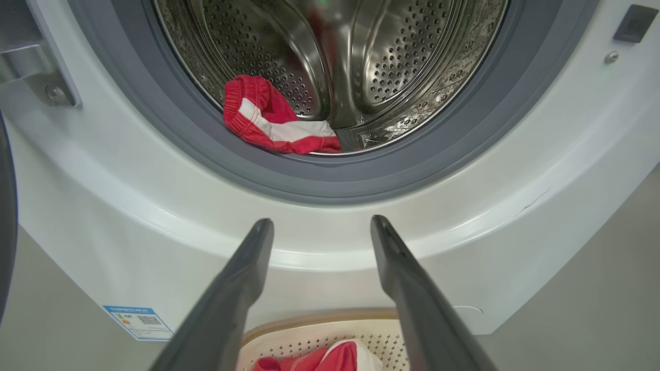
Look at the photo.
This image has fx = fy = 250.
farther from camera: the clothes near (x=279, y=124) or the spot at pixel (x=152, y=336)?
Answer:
the spot at pixel (x=152, y=336)
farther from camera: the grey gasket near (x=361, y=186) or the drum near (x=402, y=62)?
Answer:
the drum
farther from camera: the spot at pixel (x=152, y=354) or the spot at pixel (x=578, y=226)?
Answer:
the spot at pixel (x=152, y=354)
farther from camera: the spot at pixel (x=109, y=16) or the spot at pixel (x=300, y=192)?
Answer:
the spot at pixel (x=300, y=192)
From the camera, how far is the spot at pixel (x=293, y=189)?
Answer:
around 22.6 cm
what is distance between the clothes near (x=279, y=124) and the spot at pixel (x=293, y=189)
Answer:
around 8.8 cm
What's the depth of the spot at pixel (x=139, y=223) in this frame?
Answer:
around 21.6 cm
